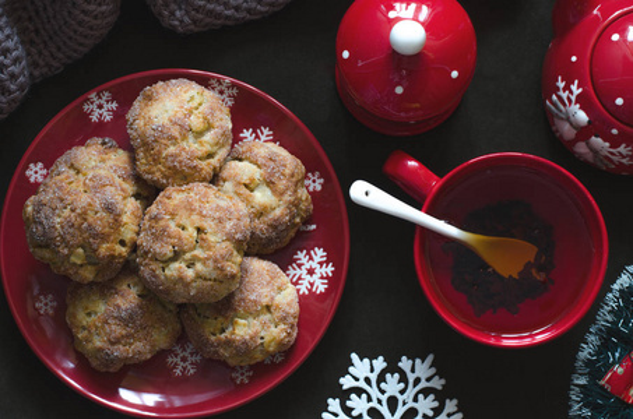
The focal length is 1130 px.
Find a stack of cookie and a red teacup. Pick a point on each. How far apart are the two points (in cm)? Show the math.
Stack of cookie: pixel (172, 233), depth ≈ 55.4 cm
Red teacup: pixel (545, 204), depth ≈ 60.2 cm
Gap across the image ≈ 19.3 cm
Depth gap = 60.2 - 55.4 = 4.8 cm
Straight-line distance = √(gap across the image² + depth gap²) = √(19.3² + 4.8²) = 19.9 cm
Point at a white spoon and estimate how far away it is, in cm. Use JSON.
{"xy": [478, 243], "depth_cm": 59.4}
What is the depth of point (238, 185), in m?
0.585
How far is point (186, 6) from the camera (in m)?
0.613
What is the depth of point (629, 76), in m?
0.555
